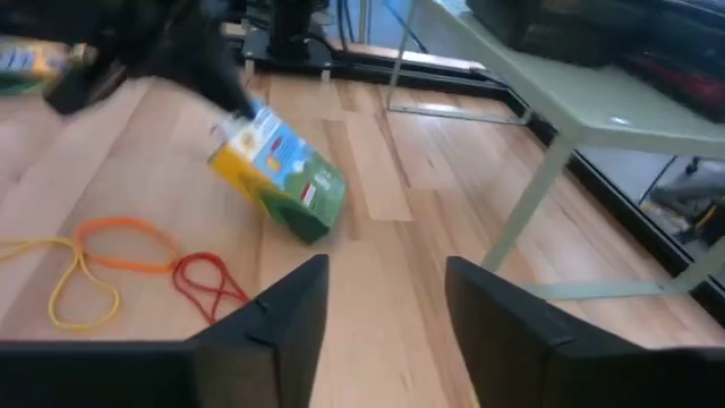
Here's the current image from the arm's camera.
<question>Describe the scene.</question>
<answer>A wooden surface has yellow, orange and red cords or bands lying on the left, and a colorful carton tilted near a blurry dark gripper or arm. A pale green metal stand holding dark objects is on the right. Two dark gripper jaws show at the bottom edge.</answer>
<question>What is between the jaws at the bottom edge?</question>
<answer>Nothing, they're empty.</answer>
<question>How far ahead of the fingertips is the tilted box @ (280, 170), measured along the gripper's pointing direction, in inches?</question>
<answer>About 6.5 inches along the axis.</answer>
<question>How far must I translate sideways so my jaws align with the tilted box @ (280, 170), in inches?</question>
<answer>2.7 inches left, approximately.</answer>
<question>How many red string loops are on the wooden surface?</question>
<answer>One.</answer>
